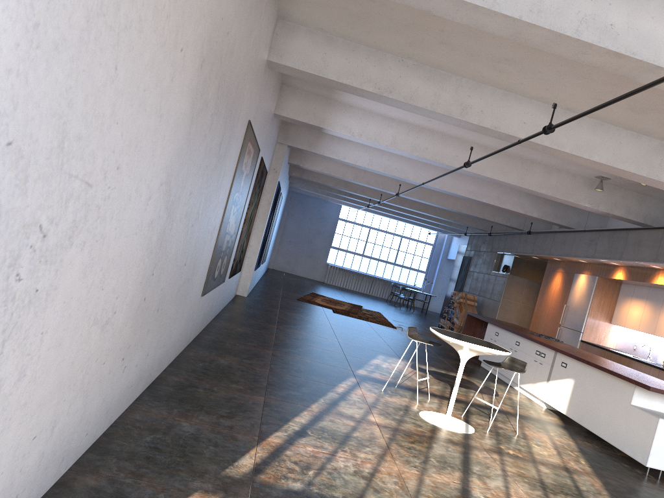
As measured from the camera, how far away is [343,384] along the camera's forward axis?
22.3 ft

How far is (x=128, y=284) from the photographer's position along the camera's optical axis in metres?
3.25

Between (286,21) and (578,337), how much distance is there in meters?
9.01

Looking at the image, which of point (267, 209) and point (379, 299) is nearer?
point (267, 209)

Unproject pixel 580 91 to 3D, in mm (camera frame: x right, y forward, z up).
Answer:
(2536, 6517, 1927)

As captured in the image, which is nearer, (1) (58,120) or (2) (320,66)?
(1) (58,120)

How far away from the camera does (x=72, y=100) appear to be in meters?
1.91

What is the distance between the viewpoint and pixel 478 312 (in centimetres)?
1730

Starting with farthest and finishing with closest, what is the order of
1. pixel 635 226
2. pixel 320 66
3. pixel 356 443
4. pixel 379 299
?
pixel 379 299 → pixel 635 226 → pixel 320 66 → pixel 356 443

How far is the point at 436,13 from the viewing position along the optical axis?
444 centimetres

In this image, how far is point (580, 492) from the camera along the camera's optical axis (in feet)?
16.7

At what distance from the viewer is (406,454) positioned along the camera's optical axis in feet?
15.8

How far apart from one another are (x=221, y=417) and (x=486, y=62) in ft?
15.3

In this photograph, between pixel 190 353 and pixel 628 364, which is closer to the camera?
pixel 190 353

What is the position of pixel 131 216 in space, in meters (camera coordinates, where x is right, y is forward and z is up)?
(-1.16, 2.97, 0.23)

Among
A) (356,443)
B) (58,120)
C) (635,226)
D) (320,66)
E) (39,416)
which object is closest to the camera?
(58,120)

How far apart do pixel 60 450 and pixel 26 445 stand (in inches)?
20.9

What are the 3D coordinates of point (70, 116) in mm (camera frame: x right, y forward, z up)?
(-959, 1923, 486)

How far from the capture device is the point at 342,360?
829cm

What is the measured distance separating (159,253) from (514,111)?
16.4ft

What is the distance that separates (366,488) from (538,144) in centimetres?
506

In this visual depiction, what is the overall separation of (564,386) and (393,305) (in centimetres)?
1472

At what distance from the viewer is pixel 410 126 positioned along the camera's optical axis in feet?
32.6
